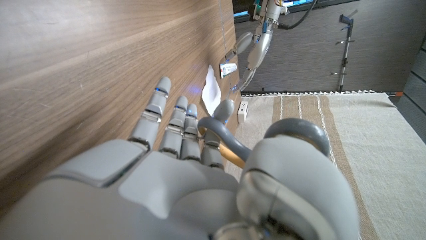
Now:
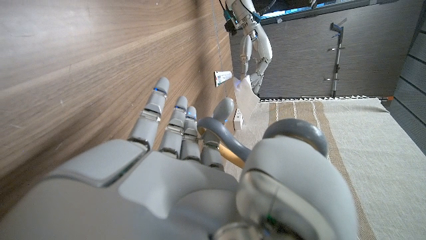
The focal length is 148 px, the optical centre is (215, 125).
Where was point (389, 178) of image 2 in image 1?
[391, 172]
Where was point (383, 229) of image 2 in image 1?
[382, 220]
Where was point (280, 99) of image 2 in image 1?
[285, 93]
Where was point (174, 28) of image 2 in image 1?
[181, 18]
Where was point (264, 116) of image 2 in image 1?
[268, 109]
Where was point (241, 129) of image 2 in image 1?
[245, 121]
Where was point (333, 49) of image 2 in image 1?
[342, 42]
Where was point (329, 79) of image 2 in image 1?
[336, 73]
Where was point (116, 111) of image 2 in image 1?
[128, 97]
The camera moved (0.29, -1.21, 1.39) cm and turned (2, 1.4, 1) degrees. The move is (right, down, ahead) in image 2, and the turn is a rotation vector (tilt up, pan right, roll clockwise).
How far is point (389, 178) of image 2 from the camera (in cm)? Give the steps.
In image 1: (391, 172)
Lens distortion: small
Without the rotation = (391, 172) rotated by (-2, -1.4, -1) degrees = (385, 173)
Parallax in y = 173 - 178 = -5 px, too small to triangulate
Estimated depth ≈ 57.6 cm
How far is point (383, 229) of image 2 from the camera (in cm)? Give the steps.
In image 1: (382, 220)
Lens distortion: small, but non-square pixels can throw off triangulation
Estimated depth ≈ 47.6 cm
